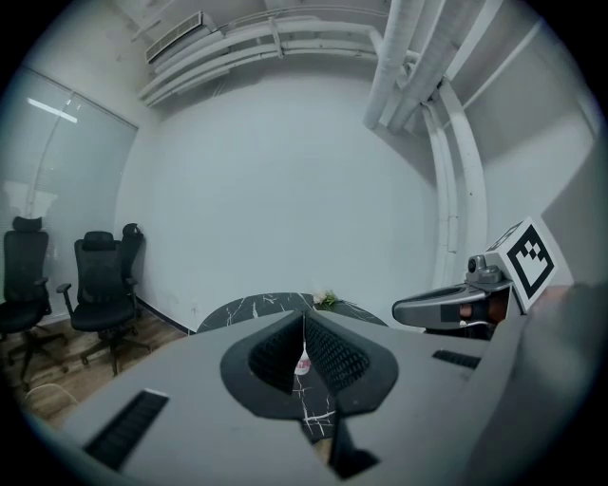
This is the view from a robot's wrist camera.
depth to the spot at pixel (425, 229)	85.1cm
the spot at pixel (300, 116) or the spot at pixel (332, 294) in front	the spot at pixel (332, 294)
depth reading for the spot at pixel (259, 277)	102.2cm
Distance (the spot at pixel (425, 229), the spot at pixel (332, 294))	81.2cm
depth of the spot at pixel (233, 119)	106.9cm
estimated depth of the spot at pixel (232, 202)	105.5cm
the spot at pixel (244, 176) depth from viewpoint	103.8cm
